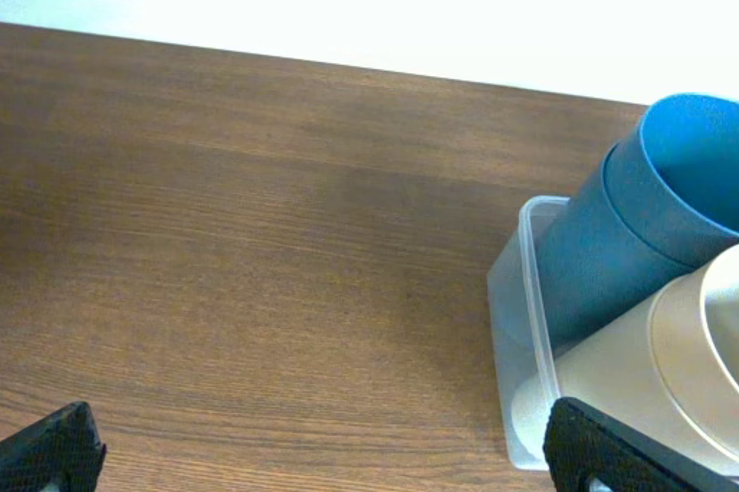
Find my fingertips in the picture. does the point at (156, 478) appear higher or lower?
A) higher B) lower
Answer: B
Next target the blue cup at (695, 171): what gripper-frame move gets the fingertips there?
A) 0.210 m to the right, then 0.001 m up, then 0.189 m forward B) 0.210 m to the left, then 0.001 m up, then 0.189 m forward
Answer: A
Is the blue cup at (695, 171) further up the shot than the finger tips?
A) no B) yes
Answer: B
